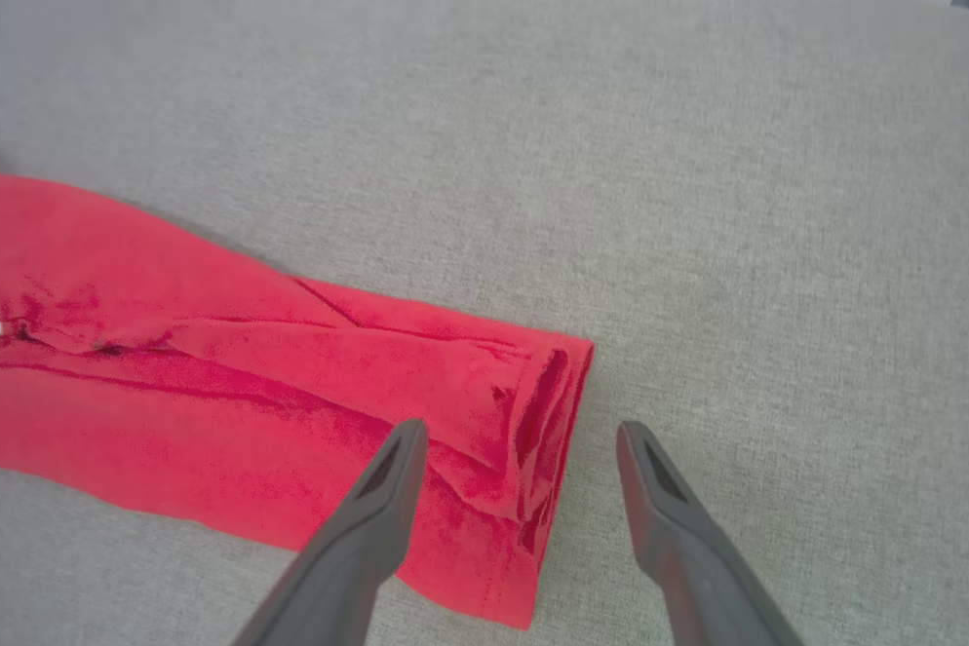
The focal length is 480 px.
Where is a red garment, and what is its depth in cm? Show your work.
Position in the image: (192, 383)
Edges: (165, 514), (242, 256)
Size in pixels = sqrt((242 - 165)^2 + (514 - 256)^2) = 269 px
Physical size ≈ 10.9 cm
Distance = focal length * physical size / size in pixels = 480 * 10.9 / 269 = 19.4 cm
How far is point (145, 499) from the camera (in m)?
0.192
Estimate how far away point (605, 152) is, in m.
0.226
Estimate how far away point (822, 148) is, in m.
0.220
